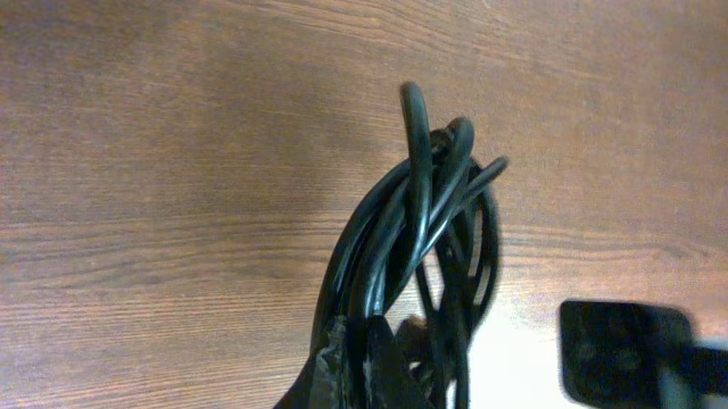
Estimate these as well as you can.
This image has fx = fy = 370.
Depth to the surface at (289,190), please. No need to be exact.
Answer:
That's 24 cm.
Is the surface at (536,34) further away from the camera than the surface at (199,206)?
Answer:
yes
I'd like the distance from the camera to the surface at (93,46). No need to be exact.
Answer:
Looks like 20 cm.
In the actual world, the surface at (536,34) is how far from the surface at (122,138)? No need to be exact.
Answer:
~34 cm
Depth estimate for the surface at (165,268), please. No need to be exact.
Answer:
The surface at (165,268) sits about 21 cm away.
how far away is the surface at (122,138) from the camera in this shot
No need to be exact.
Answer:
Around 21 cm.
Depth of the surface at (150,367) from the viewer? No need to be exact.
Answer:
It's about 21 cm away.
